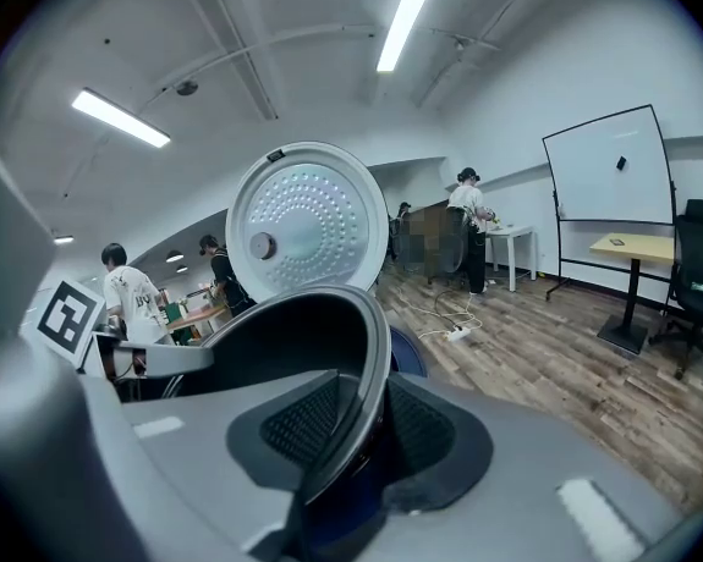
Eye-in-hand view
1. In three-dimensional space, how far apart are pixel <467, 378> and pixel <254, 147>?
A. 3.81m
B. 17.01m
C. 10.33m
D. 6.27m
A
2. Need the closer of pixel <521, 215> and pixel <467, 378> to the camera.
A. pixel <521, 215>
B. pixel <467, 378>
B
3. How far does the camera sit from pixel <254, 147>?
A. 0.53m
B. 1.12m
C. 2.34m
C
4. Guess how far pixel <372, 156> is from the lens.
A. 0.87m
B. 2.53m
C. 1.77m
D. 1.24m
B
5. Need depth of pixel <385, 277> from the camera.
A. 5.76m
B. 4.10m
B
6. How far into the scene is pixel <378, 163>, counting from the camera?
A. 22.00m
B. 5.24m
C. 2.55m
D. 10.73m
C
